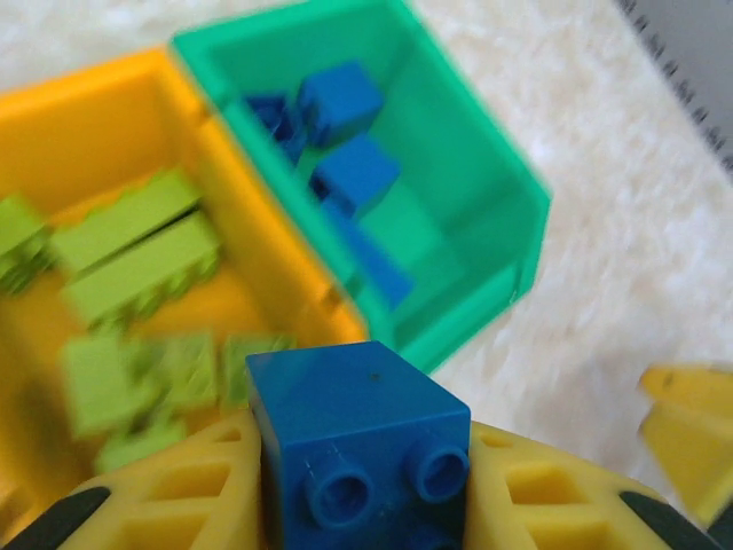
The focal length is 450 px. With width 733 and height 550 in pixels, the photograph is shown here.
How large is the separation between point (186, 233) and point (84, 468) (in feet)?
0.341

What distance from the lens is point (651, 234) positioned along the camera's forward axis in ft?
1.153

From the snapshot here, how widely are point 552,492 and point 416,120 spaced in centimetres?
21.7

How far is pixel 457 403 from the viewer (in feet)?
0.258

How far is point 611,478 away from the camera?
0.221 ft

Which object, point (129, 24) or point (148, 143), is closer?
point (148, 143)

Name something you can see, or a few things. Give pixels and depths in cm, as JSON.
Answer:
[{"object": "yellow bin", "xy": [109, 109], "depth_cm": 17.3}, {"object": "blue brick", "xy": [357, 418], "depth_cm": 7.4}, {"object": "green bin", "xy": [504, 246], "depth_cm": 24.9}]

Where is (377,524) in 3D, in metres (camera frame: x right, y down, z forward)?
(0.003, 0.041, 0.074)

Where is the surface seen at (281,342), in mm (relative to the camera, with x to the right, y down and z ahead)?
(-37, 30, 212)

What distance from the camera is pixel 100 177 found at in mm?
207

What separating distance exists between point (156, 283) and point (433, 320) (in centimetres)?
12.9

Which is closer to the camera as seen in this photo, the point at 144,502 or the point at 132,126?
the point at 144,502

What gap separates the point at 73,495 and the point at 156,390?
11.6 cm

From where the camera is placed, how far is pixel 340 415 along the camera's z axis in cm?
7.5

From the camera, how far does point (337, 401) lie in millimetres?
80

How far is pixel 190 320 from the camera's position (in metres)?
0.223

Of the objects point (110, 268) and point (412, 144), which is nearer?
point (110, 268)

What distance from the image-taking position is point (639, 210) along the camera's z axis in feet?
1.165
